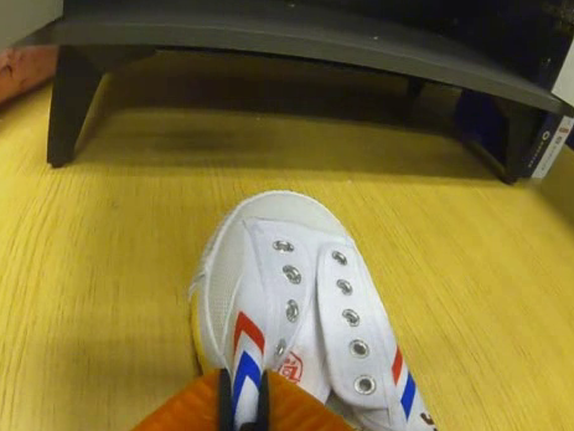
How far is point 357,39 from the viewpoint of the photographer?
0.290 m

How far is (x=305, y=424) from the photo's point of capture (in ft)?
0.338

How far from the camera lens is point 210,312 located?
154mm

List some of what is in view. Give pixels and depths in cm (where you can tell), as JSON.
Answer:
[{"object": "shoe cabinet", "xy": [306, 26]}, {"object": "white shoe", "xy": [294, 306], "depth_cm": 16.4}]

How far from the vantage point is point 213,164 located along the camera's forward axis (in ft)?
1.039

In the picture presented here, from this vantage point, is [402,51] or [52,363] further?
[402,51]

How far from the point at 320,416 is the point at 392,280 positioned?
15.7cm

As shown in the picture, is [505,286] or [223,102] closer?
[505,286]

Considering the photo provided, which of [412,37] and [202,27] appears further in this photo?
[412,37]

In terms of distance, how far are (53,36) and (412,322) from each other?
0.963 ft

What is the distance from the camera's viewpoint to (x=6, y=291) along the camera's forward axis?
176 millimetres

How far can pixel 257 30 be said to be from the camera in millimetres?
240

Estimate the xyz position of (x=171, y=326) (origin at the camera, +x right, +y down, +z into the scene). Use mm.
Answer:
(-58, 65, 191)

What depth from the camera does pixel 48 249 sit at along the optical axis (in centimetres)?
20.8

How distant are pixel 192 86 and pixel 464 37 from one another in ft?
1.248

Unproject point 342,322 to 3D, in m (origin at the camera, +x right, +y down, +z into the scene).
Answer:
(0.025, 0.053, 0.166)

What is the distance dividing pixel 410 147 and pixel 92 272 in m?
0.347

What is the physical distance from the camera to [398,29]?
0.408 m
